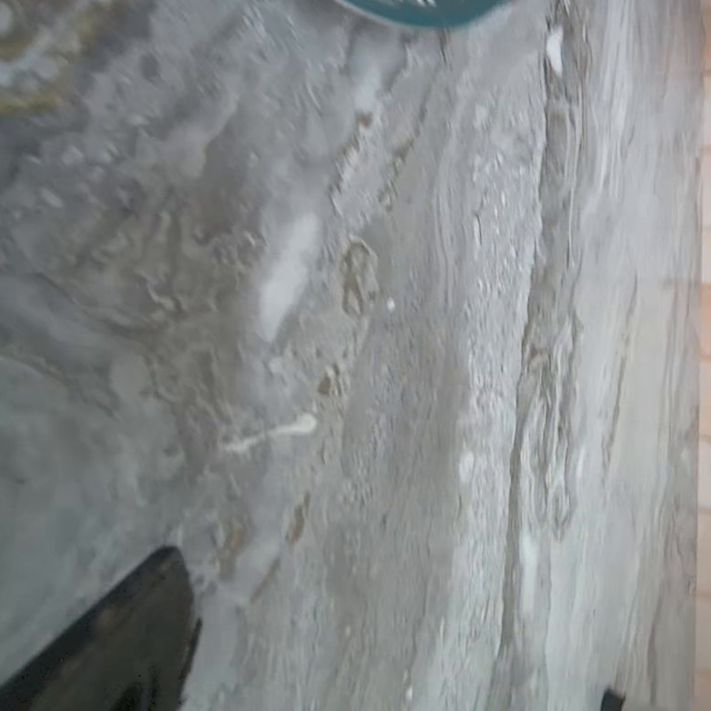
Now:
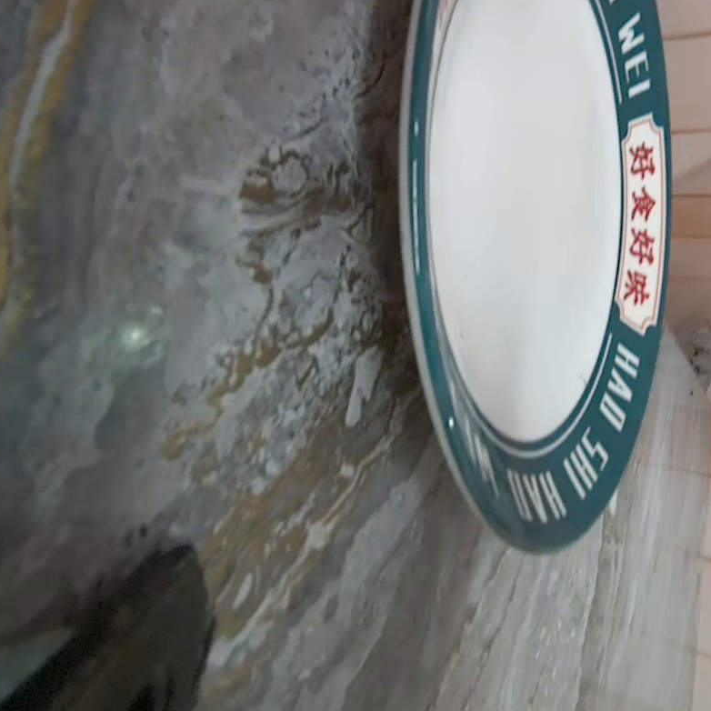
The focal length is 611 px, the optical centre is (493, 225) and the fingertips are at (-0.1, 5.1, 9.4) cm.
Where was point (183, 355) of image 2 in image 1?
out of view
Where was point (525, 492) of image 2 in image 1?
out of view
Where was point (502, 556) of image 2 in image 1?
[397, 75]
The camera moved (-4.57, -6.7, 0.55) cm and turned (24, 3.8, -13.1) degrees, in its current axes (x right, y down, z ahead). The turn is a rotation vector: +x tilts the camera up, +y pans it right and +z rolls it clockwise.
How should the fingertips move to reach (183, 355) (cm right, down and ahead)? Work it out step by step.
In image 1: out of view, so can't triangulate
Depth ≈ 9.4 cm
Right of the camera = (x - centre x) · depth / focal length = (183 - 493) · 9.4 / 611 = -4.8 cm
Down from the camera = (y - centre y) · depth / focal length = (355 - 225) · 9.4 / 611 = 2.0 cm
From the fingertips = (right, down, depth) - fingertips = (-4.8, 2.0, 9.4) - (-0.1, 5.1, 9.4) = (-4.7, -3.1, 0.0) cm
Between the fingers? no
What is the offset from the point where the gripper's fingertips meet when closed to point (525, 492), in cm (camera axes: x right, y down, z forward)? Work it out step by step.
In image 1: out of view, so can't triangulate
Depth ≈ 16.6 cm
Right of the camera ≈ 0.9 cm
Down from the camera ≈ 6.8 cm
From the fingertips = (right, down, depth) - fingertips = (0.9, 6.8, 16.6) - (-0.1, 5.1, 9.4) = (1.0, 1.7, 7.2) cm
Between the fingers? no
